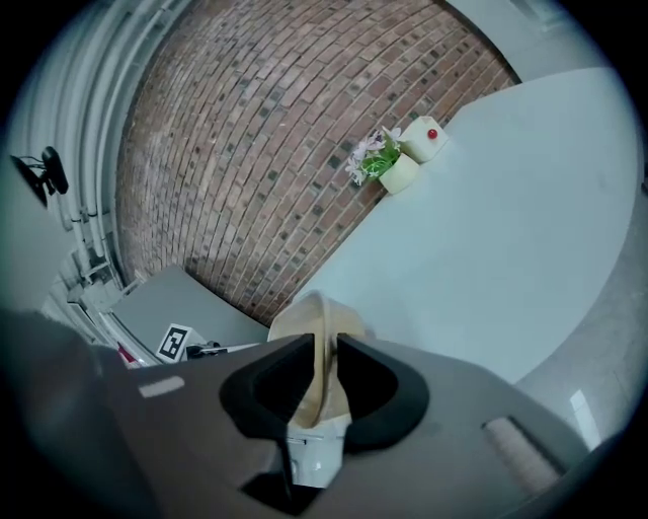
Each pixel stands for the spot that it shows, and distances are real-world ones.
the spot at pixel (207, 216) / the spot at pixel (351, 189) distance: 70 cm
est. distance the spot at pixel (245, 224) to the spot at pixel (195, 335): 57 cm
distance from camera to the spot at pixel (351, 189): 55 cm
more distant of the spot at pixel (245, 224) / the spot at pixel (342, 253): the spot at pixel (245, 224)
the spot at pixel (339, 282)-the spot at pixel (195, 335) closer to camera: the spot at pixel (195, 335)
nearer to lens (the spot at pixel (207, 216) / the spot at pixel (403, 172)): the spot at pixel (403, 172)
